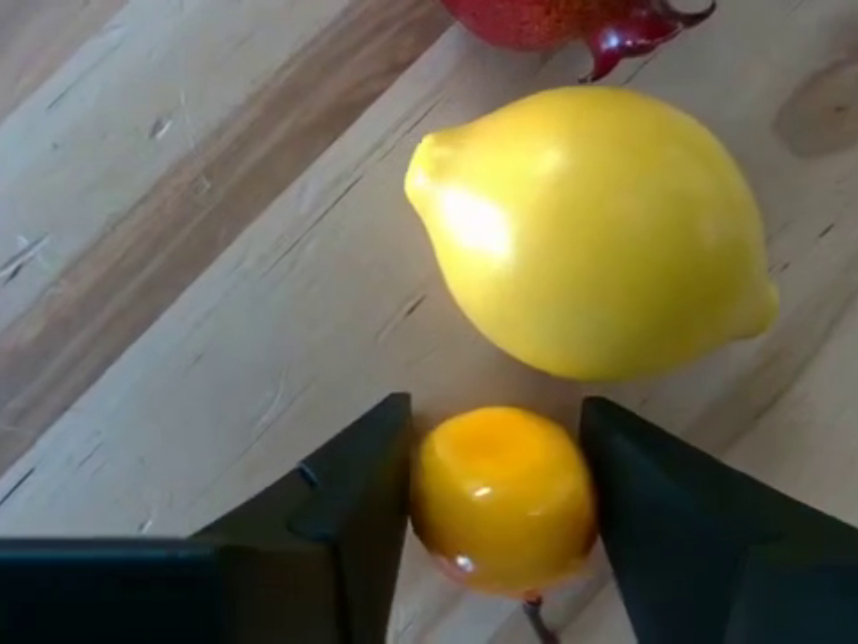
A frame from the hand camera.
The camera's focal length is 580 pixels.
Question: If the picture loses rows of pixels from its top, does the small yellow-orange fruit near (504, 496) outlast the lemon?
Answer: yes

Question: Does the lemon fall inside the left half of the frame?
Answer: no

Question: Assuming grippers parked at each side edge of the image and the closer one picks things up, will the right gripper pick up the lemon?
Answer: yes

